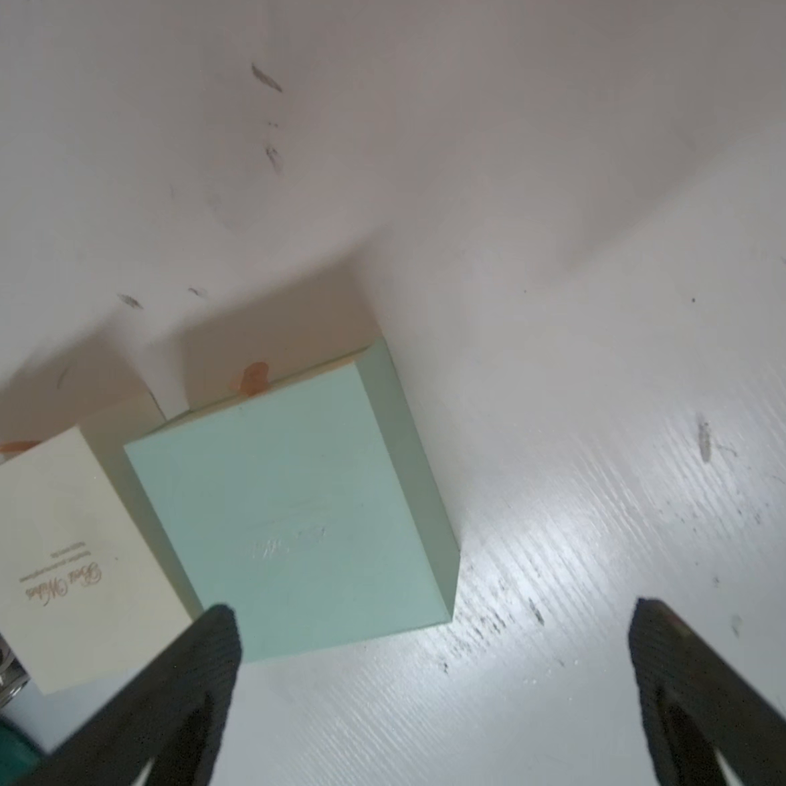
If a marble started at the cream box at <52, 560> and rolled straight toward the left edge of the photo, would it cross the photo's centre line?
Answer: no
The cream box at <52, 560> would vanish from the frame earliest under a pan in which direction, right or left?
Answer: right
